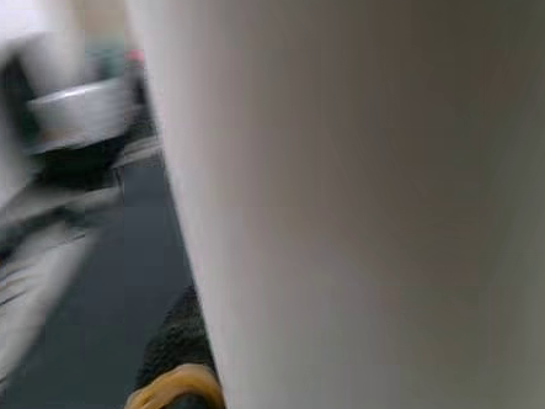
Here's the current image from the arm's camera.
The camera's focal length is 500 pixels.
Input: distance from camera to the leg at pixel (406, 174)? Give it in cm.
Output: 4.5 cm
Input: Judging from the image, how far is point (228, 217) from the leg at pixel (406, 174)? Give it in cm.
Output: 1.9 cm
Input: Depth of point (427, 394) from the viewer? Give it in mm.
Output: 58 mm
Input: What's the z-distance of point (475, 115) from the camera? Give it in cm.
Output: 4.2 cm
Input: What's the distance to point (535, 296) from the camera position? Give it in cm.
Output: 5.0 cm
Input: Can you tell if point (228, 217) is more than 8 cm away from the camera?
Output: no
